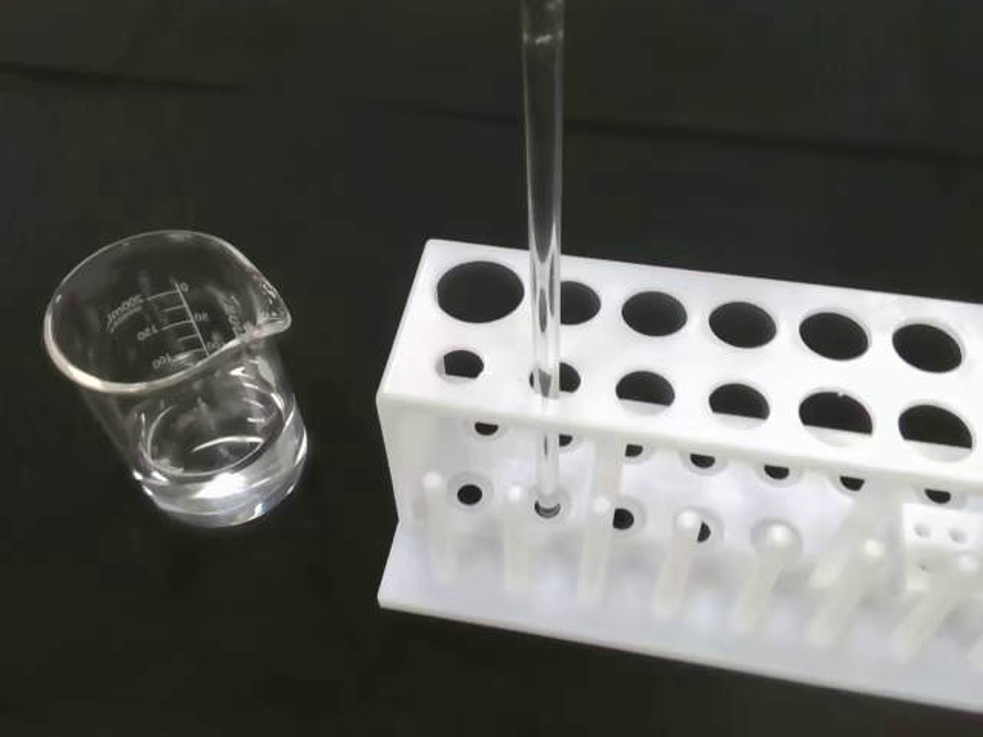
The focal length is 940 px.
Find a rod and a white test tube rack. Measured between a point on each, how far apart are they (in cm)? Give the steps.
Rod: pixel (544, 329), depth ≈ 26.7 cm
White test tube rack: pixel (725, 551), depth ≈ 34.7 cm
Offset across the image ≈ 10.6 cm
Depth offset = 34.7 − 26.7 = 8.0 cm
Distance = √(offset across the image² + depth offset²) = √(10.6² + 8.0²) = 13.3 cm
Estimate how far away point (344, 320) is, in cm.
42.5
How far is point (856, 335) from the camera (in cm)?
30.9
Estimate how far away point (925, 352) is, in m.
0.312
